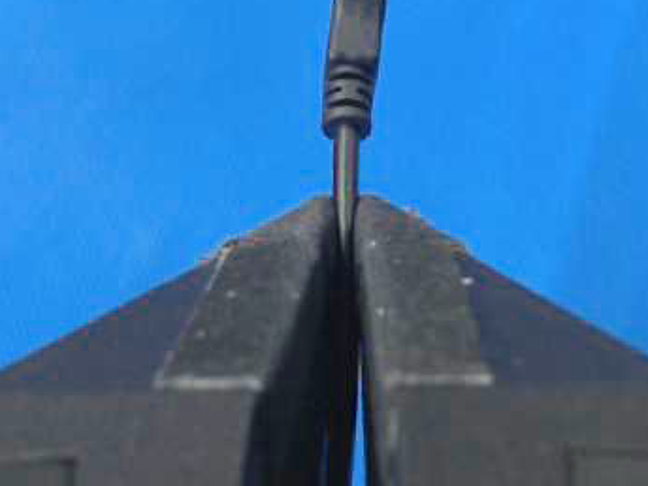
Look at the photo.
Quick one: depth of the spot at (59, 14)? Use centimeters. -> 28.0 cm
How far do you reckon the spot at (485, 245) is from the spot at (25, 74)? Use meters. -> 0.108 m
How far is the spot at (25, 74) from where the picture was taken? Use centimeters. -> 27.2 cm
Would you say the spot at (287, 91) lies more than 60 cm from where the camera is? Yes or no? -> no
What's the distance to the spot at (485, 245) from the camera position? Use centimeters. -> 25.2 cm
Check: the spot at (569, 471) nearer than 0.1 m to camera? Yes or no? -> yes
